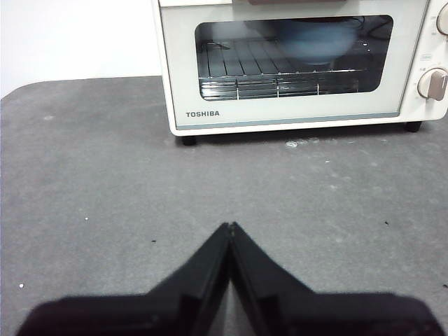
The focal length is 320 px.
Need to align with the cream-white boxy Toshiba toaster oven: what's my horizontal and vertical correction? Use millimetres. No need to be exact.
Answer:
right: 37 mm; up: 33 mm
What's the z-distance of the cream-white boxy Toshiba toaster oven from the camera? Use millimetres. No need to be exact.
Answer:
383 mm
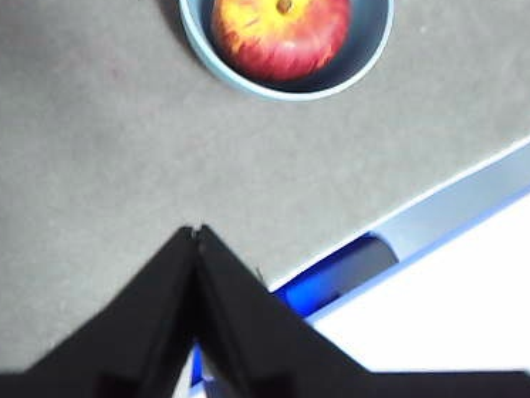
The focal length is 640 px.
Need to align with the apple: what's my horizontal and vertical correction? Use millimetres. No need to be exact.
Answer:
right: 45 mm; up: 9 mm
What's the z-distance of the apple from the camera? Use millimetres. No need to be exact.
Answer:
331 mm
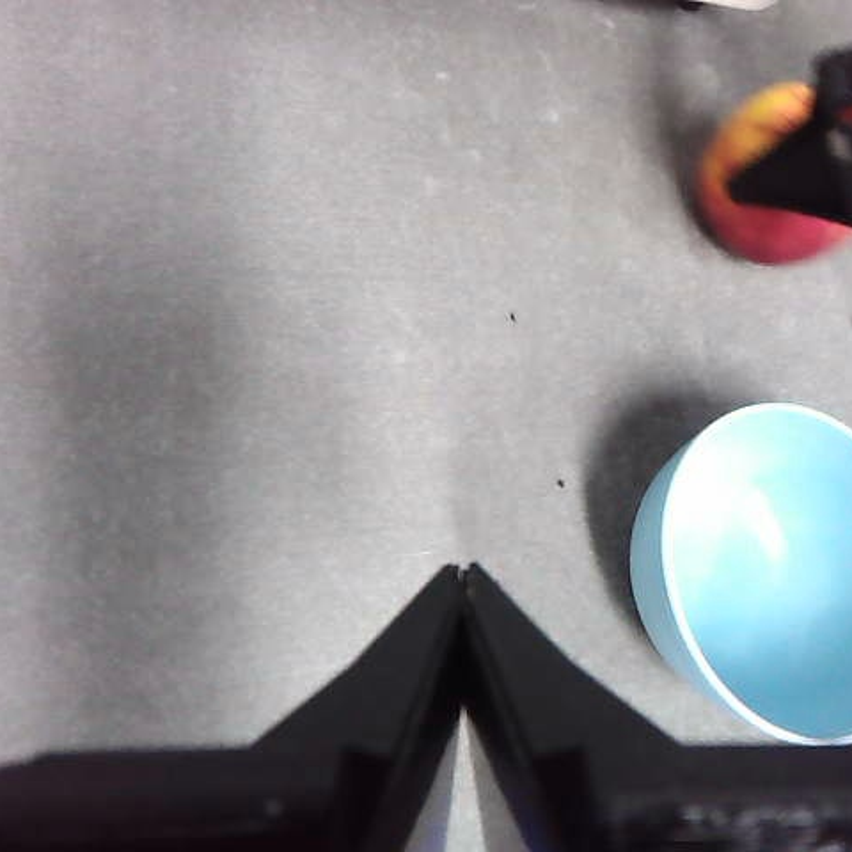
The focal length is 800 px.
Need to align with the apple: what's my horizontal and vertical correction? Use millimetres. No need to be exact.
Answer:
right: 135 mm; up: 25 mm
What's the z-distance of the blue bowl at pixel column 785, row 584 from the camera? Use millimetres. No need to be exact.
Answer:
342 mm
